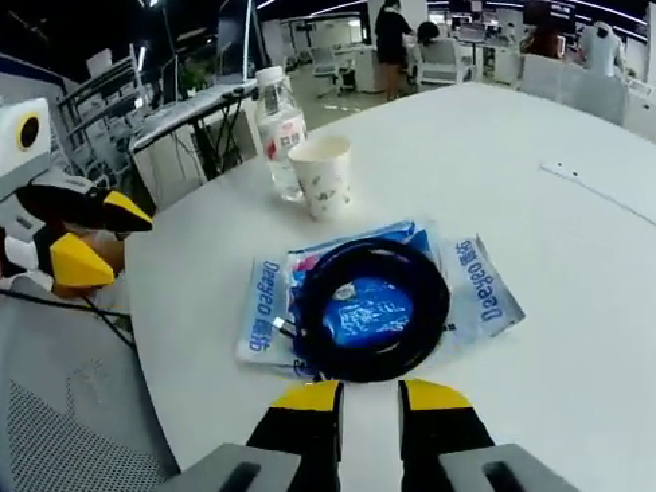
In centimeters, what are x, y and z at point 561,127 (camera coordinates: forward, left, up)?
(46.9, -55.1, 30.0)

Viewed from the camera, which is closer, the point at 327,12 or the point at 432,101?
the point at 432,101

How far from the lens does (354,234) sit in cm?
30.3

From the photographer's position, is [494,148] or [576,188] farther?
[494,148]

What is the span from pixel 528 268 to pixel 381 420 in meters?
0.190

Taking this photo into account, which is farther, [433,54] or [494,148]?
[433,54]

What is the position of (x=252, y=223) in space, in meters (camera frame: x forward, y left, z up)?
(0.361, 0.099, 0.029)

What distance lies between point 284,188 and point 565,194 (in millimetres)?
388

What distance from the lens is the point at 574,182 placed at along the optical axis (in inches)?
11.84

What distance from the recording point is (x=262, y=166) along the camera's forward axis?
0.504 meters

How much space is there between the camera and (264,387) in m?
0.193

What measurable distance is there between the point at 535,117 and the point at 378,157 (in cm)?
47.7

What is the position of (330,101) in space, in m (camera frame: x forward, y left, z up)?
(3.865, 0.019, 2.159)

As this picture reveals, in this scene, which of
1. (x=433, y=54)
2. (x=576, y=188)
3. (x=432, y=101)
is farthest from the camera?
(x=433, y=54)

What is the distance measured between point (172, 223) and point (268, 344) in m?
0.323

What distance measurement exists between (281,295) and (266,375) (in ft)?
0.234

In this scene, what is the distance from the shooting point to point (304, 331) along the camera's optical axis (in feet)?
0.616

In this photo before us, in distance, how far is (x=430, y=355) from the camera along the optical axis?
0.586 ft

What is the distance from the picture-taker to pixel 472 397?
0.500 feet

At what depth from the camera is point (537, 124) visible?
0.483 m

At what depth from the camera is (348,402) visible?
173 millimetres

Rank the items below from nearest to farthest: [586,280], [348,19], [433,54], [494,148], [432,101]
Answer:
[586,280] < [494,148] < [432,101] < [433,54] < [348,19]

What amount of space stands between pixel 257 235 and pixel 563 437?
14.26 inches
